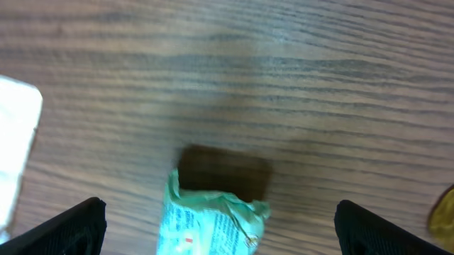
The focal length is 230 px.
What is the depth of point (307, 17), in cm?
14.4
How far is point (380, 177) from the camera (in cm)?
16.8
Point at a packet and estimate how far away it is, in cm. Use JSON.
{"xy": [211, 223], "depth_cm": 14.0}
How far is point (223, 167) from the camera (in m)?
0.171
